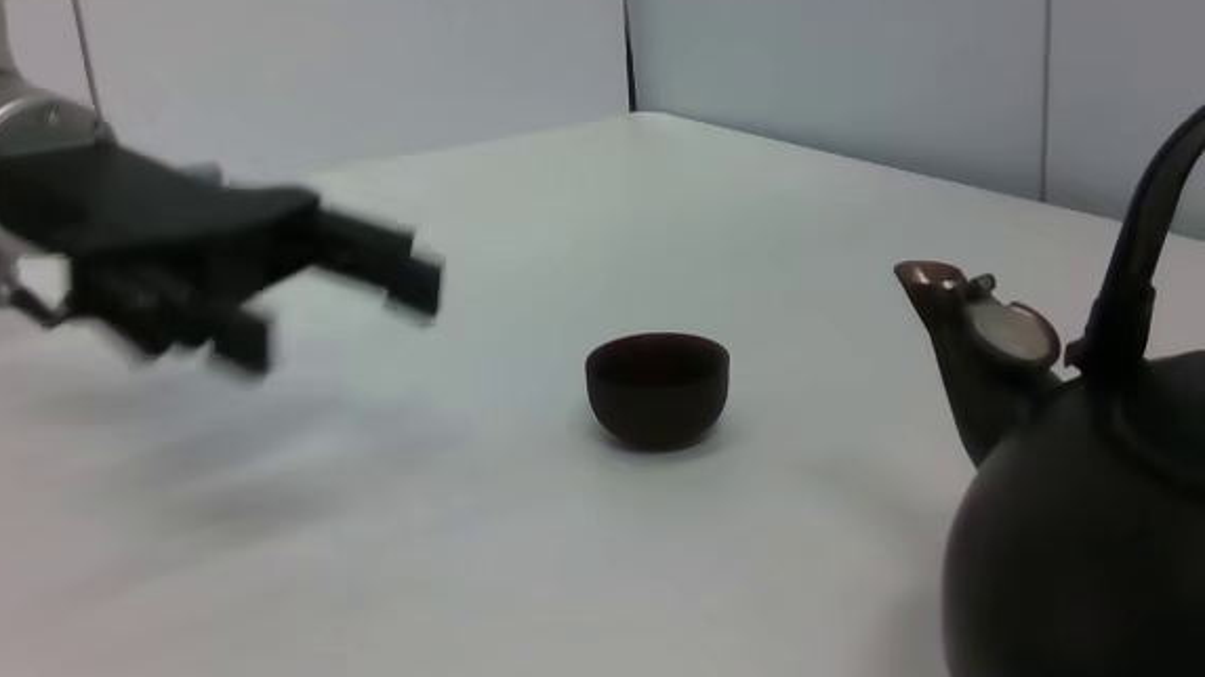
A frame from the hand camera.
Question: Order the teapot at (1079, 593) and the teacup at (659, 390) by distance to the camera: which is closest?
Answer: The teapot, it seems.

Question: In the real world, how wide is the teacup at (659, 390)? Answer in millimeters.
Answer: It's about 47 millimeters across.

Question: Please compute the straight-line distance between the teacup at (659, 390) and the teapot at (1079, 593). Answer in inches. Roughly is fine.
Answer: Somewhere around 8 inches.

